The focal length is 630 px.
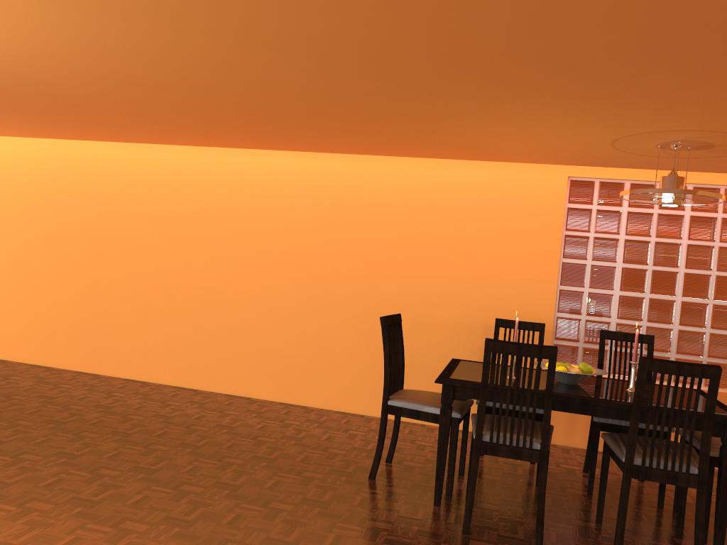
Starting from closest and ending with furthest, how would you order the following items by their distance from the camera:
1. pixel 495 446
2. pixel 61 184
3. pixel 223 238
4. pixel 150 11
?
pixel 150 11, pixel 495 446, pixel 223 238, pixel 61 184

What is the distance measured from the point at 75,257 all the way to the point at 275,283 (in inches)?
65.4

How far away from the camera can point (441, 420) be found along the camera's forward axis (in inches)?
110

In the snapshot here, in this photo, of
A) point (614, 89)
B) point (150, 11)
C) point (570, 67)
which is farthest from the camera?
point (614, 89)

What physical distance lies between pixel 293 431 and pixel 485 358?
5.52 feet

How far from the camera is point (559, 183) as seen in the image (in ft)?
13.2

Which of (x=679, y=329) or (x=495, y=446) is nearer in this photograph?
(x=495, y=446)

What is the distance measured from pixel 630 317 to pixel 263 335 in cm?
246

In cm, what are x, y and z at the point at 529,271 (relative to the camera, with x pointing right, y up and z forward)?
(107, 1, 407)

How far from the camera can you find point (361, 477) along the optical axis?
310cm

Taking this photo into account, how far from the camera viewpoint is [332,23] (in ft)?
5.72

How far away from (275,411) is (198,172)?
6.01 feet

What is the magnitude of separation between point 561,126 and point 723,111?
63 centimetres

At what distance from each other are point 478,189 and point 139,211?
252 centimetres

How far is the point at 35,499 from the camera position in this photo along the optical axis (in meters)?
2.50

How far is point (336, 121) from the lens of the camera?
9.90 ft

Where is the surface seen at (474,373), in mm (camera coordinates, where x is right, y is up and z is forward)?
(529, -482, 2998)

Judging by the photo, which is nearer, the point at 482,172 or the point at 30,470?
the point at 30,470

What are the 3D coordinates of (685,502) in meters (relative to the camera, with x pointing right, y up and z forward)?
(1.38, -0.99, 2.70)

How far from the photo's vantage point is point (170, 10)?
1.76 meters

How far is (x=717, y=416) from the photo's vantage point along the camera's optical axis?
2.51m

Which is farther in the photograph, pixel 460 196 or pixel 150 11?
pixel 460 196

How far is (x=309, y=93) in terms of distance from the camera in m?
2.53
